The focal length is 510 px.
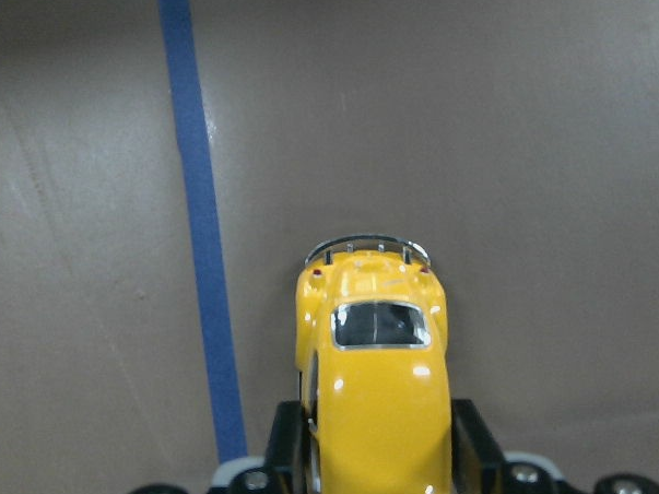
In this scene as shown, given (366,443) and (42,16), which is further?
(42,16)

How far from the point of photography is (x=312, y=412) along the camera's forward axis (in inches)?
5.67

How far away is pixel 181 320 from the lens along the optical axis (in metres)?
0.176

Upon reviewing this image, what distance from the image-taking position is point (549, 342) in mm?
176

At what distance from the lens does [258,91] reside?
0.592ft

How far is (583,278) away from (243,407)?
0.418ft

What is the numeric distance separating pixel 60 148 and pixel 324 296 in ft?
0.353

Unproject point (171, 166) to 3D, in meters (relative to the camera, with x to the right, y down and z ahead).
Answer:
(-0.056, -0.028, 0.179)

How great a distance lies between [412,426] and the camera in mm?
134

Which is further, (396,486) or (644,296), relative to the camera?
(644,296)

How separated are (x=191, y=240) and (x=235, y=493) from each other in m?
0.093

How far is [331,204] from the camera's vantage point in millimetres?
178

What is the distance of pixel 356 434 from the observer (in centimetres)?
13.3

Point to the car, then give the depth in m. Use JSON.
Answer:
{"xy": [373, 378], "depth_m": 0.137}

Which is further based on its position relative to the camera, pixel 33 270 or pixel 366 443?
pixel 33 270

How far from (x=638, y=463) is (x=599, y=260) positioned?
72mm

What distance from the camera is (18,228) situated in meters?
0.178

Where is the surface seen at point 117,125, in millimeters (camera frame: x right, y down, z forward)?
(-75, -43, 180)
